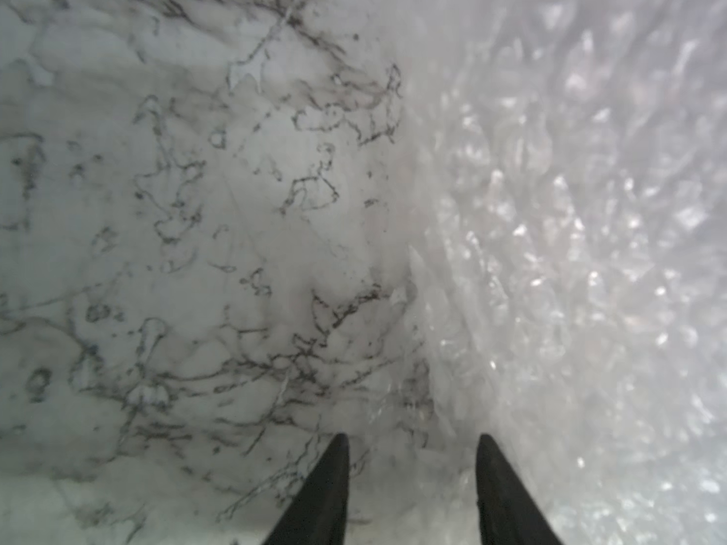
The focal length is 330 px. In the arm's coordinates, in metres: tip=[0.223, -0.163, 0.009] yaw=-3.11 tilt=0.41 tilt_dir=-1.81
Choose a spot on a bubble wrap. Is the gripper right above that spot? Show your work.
Bubble wrap: at (712, 445)
Going straight down, the gripper lands at: (401, 437)
Error right in the picture ≈ 0.097 m
Error up in the picture ≈ -0.004 m
Picture right, in the arm's axes = (cos(yaw), sin(yaw)) = (cos(-3.11), sin(-3.11)) = (-1.000, -0.032)
Picture up, in the arm's axes = (-sin(yaw), cos(yaw)) = (0.032, -1.000)
Move = error right * picture right + error up * picture up = 0.097 * (-1.000, -0.032) + (-0.004) * (0.032, -1.000) = (-0.097, 0.001) m
Target = tip + move = (0.223, -0.163) + (-0.097, 0.001) = (0.126, -0.162) m
Length of the move = sqrt((-0.097)^2 + 0.001^2) = 0.097 m
Lined up (within 0.02 m)? 0.097 >= 0.02, so no
